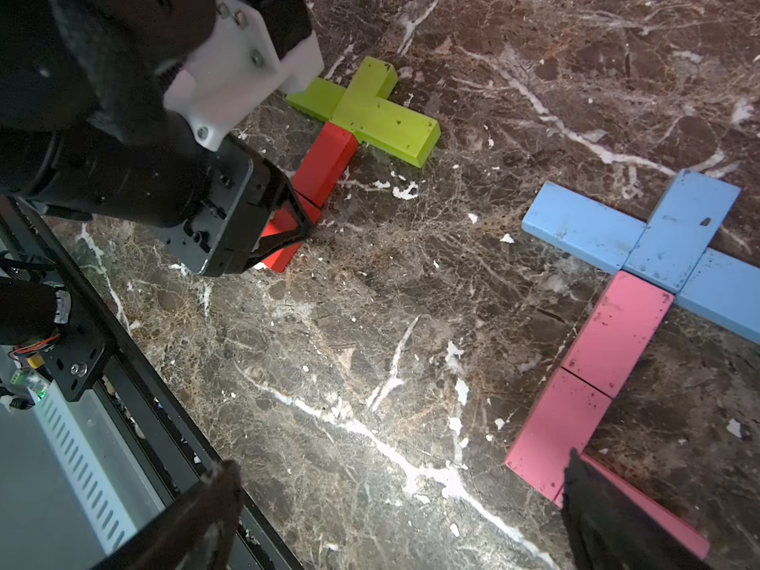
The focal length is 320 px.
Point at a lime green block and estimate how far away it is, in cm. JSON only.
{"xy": [316, 101], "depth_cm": 27.7}
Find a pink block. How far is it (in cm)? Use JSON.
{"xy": [617, 331], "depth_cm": 17.5}
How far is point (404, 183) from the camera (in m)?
0.251
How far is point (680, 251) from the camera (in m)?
0.172
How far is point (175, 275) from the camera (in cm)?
31.5
